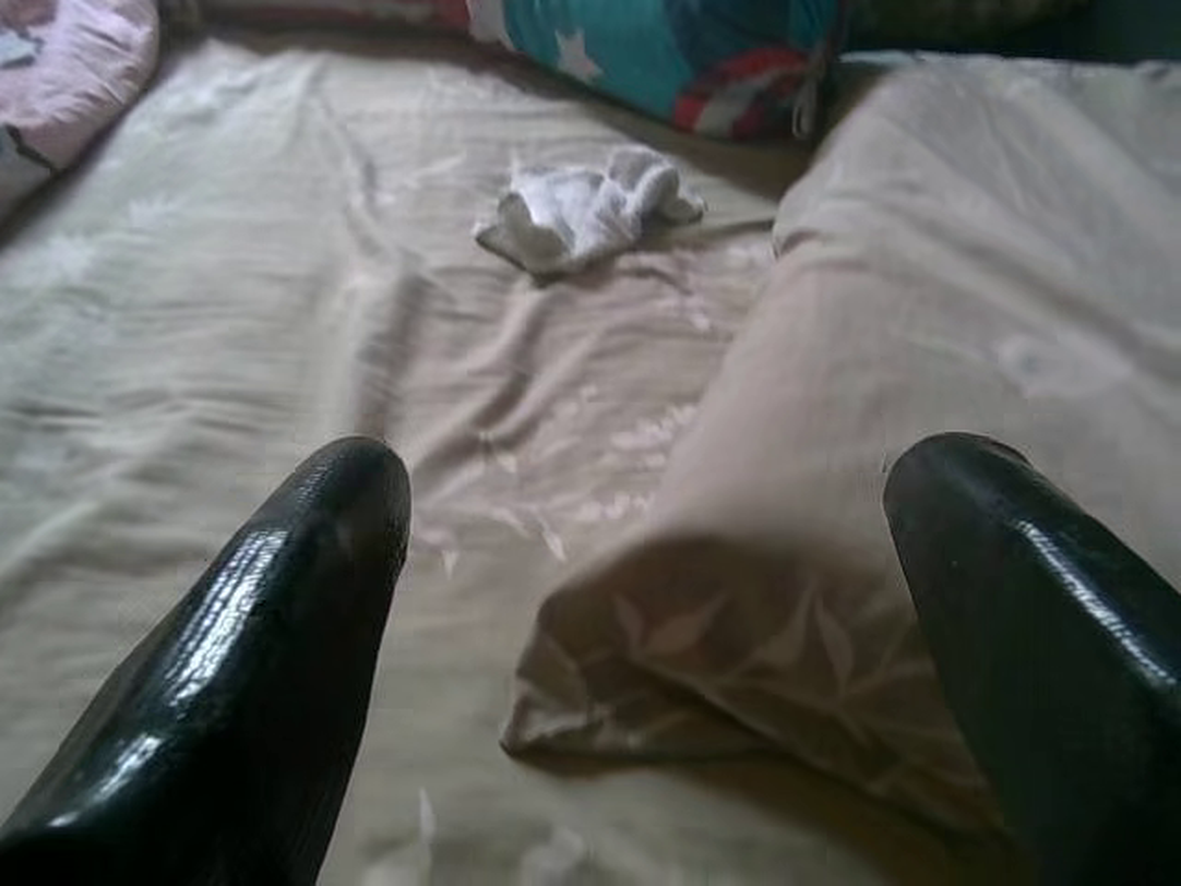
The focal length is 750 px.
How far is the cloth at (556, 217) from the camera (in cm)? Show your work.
Physical size ≈ 19.9 cm
Opposite edges: (475, 235), (690, 190)
Size in the image = √((690 − 475)² + (235 − 190)²) = 220 px
Distance = focal length × physical size / size in the image = 750 × 19.9 / 220 = 67.8 cm
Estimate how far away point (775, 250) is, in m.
0.551
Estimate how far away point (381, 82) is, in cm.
82.6
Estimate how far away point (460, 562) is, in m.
0.385
